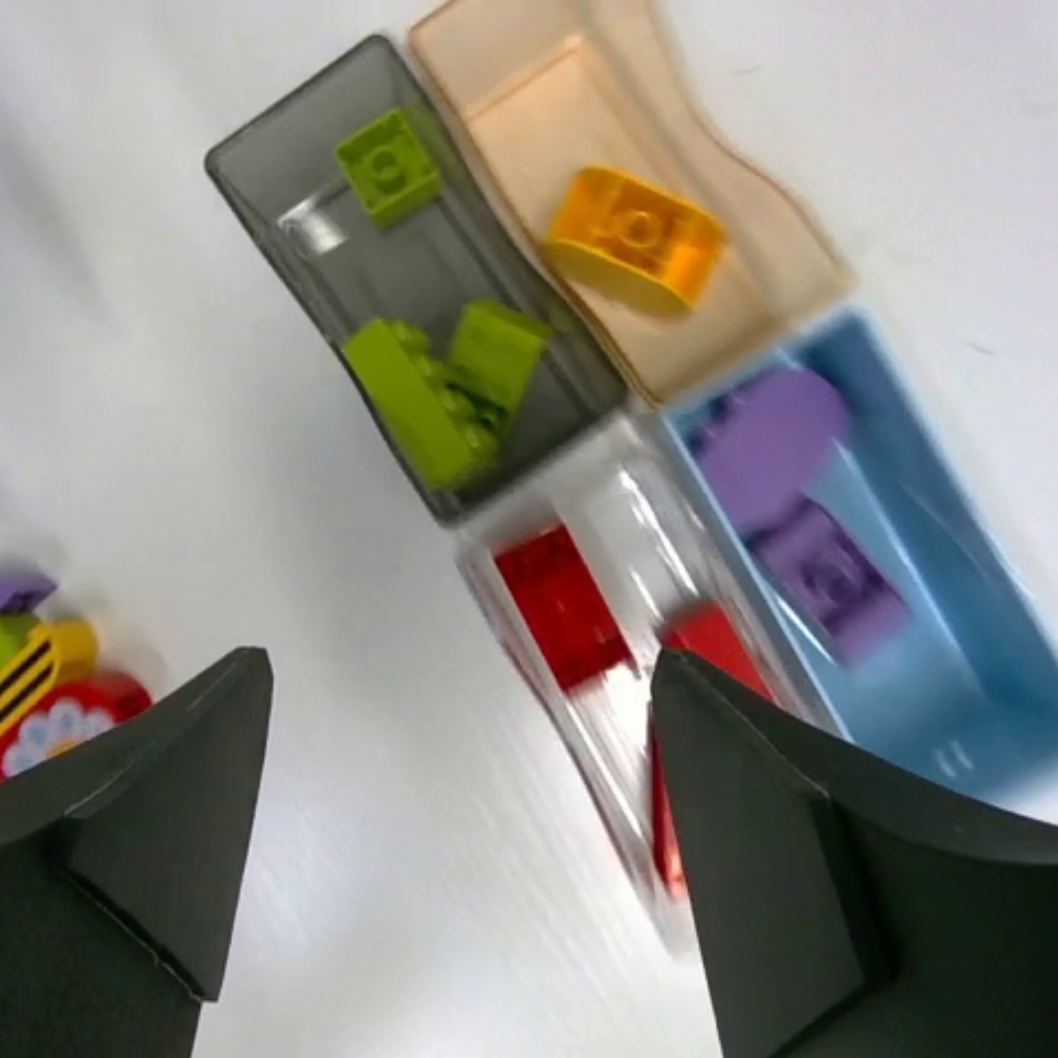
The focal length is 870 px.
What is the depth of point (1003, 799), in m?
0.277
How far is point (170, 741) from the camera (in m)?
0.100
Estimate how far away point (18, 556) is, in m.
0.376
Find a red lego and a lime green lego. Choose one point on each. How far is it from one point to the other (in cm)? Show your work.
Red lego: pixel (552, 585), depth ≈ 33.5 cm
Lime green lego: pixel (395, 177), depth ≈ 34.0 cm
Difference across the image ≈ 17.1 cm
Depth difference = 34.0 − 33.5 = 0.5 cm
Straight-line distance = √(difference across the image² + depth difference²) = √(17.1² + 0.5²) = 17.1 cm
